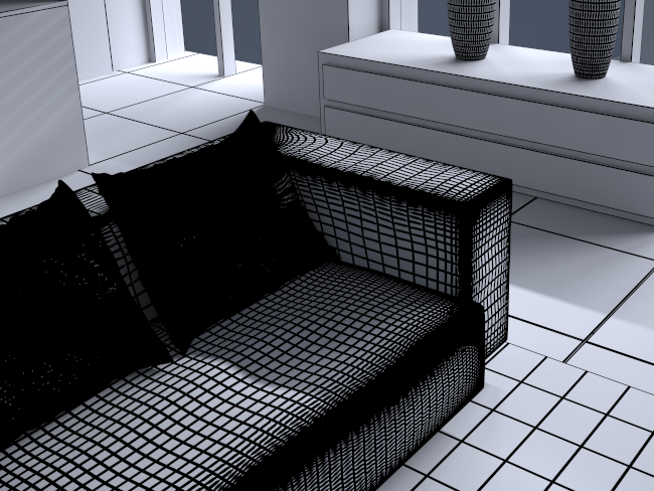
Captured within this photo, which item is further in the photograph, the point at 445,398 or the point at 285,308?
the point at 285,308

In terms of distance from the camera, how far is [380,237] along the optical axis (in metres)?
2.28

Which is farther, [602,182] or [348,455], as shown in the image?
[602,182]

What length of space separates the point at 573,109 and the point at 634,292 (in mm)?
784

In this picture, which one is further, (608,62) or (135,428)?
(608,62)

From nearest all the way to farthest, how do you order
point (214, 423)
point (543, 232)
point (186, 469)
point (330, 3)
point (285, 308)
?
1. point (186, 469)
2. point (214, 423)
3. point (285, 308)
4. point (543, 232)
5. point (330, 3)

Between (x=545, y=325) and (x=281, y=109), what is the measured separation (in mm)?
2446

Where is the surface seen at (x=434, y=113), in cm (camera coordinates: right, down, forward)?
(45, -55, 364)

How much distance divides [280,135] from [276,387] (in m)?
0.94

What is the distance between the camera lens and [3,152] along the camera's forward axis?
3.68 meters

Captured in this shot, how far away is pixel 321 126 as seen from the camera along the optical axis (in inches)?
162

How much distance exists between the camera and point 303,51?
4.45 m

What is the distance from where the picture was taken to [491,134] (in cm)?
353

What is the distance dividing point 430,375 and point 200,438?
527 mm

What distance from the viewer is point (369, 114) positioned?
12.8ft

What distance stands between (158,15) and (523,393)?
410 centimetres

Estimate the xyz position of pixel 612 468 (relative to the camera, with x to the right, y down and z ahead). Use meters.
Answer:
(0.65, 0.51, 2.07)

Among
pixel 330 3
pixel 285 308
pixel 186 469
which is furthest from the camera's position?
pixel 330 3

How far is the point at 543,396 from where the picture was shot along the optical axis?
2328 millimetres

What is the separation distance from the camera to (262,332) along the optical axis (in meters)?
2.10

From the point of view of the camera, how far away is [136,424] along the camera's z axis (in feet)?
5.96

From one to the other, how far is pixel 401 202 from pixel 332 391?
551mm

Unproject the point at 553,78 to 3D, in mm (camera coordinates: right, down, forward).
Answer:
(898, -655, 3420)
